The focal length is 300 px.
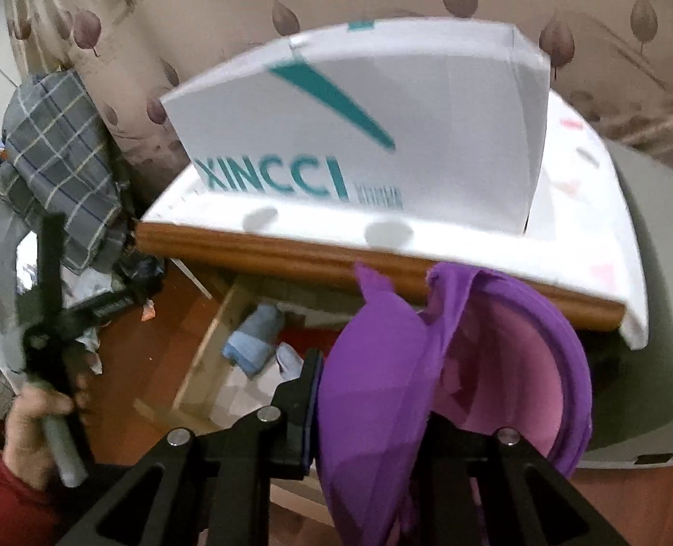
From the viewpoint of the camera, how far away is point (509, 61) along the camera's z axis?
0.09 m

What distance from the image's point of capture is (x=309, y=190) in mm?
218

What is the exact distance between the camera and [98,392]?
0.72 m

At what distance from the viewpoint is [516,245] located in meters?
0.16

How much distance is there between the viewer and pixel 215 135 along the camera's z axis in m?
0.21

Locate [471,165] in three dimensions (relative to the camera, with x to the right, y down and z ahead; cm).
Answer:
(7.4, -6.0, 14.3)

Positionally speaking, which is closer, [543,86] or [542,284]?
[543,86]

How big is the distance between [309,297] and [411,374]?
0.39 m

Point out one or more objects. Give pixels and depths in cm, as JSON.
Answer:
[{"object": "purple bra", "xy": [420, 369], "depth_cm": 6.6}, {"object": "white XINCCI shoe box", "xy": [372, 138], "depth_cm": 15.7}, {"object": "open drawer", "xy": [203, 345], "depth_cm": 35.4}]

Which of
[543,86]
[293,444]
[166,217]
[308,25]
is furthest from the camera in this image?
[308,25]

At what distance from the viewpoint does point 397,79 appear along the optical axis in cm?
11.9

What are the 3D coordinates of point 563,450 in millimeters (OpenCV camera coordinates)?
(87, 68, 73)

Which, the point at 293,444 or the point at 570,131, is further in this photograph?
the point at 570,131

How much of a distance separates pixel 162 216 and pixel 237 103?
17.3 cm

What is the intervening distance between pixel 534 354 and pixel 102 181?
114.3 centimetres

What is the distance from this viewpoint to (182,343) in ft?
2.54

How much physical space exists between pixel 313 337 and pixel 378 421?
300 millimetres

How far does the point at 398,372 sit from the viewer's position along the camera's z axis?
70 millimetres
